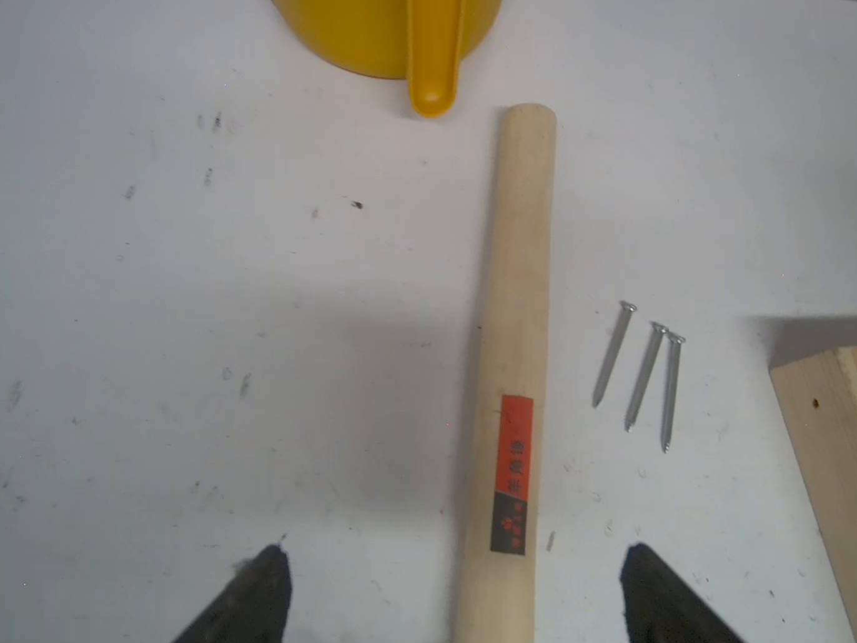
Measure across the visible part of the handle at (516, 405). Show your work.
Actual size ≈ 3.1 cm
Edge pixels: (476, 404), (543, 407)
Apparent size = √((543 − 476)² + (407 − 404)²) = 67 px
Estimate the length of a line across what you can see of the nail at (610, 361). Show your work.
Actual size ≈ 6.0 cm
Edge pixels: (597, 406), (629, 303)
Apparent size = √((629 − 597)² + (406 − 303)²) = 108 px
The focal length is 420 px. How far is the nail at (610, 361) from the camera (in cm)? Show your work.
Distance = focal length × actual size / apparent size = 420 × 6.0 / 108 = 23.3 cm
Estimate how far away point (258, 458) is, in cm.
19.2
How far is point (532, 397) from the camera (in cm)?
19.4
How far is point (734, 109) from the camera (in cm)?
30.7
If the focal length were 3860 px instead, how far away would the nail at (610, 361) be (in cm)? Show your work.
Distance = focal length × actual size / apparent size = 3860 × 6.0 / 108 = 214.4 cm
